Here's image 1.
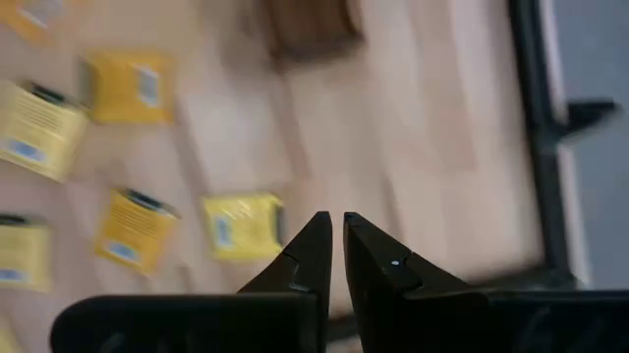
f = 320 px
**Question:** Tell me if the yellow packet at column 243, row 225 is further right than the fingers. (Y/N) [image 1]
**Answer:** N

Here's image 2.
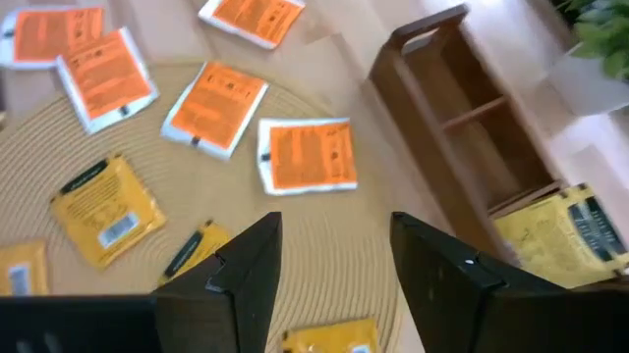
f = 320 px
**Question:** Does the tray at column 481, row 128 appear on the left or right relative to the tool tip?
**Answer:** Right

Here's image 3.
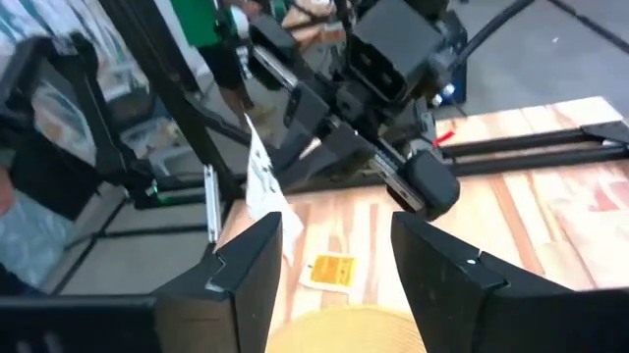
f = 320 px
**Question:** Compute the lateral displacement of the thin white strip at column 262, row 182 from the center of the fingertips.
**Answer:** 4.1 cm to the left

